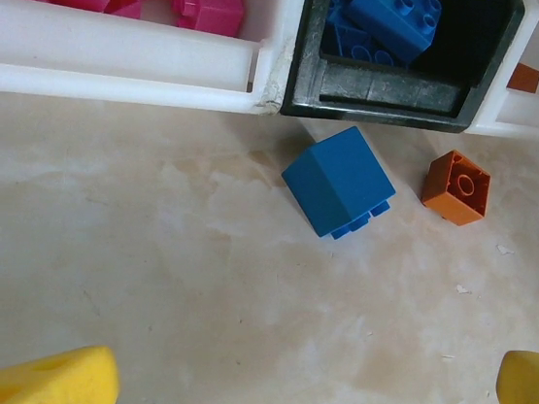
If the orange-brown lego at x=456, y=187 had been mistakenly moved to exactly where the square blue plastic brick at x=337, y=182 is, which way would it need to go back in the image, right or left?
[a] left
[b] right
[b] right
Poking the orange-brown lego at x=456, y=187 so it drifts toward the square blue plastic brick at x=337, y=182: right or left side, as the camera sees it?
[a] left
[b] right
[b] right
